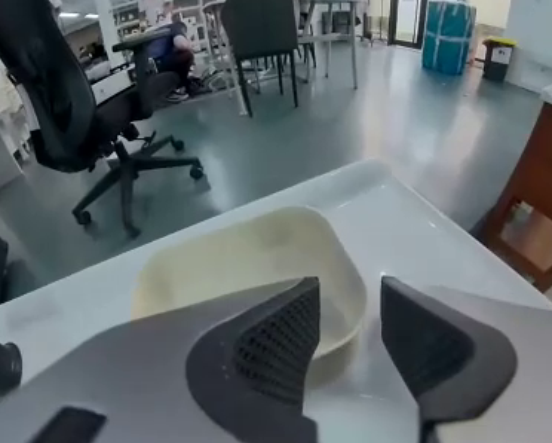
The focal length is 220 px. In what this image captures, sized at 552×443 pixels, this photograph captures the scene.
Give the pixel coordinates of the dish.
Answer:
[218, 266]

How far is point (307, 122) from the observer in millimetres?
1249

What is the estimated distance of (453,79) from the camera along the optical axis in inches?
62.20

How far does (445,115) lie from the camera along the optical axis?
1.084m

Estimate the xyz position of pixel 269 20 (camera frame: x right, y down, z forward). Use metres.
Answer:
(-0.111, -1.051, 0.927)

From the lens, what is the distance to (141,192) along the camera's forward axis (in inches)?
41.57

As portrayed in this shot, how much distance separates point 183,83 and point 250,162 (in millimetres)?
1616

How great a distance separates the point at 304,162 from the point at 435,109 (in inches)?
43.48

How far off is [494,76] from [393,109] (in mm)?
1947

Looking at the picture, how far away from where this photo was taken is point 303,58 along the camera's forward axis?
2577 millimetres

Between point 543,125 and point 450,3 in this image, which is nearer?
point 543,125

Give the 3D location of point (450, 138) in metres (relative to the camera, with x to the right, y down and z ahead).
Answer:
(0.932, -0.419, 0.909)

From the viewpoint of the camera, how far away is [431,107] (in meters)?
1.174

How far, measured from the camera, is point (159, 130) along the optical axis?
1576 millimetres

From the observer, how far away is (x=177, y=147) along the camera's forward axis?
127.5 centimetres

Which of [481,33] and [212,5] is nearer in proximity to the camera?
[212,5]

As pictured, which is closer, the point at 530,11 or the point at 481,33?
the point at 530,11

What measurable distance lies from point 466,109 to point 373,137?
37.12 inches
